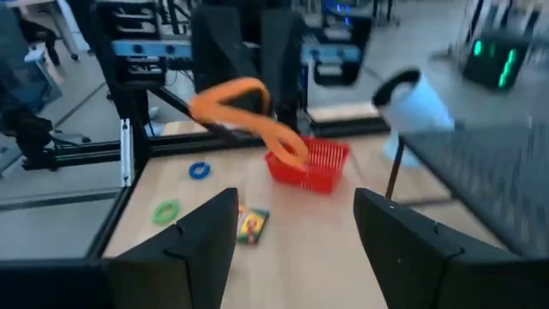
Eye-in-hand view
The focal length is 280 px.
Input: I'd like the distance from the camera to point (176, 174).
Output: 627 millimetres.
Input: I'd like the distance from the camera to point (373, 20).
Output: 202 millimetres.
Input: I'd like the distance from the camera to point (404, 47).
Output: 4196 millimetres.
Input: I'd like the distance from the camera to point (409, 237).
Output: 71 millimetres.
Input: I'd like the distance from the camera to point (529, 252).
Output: 241 millimetres.
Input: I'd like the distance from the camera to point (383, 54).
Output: 3967 millimetres.
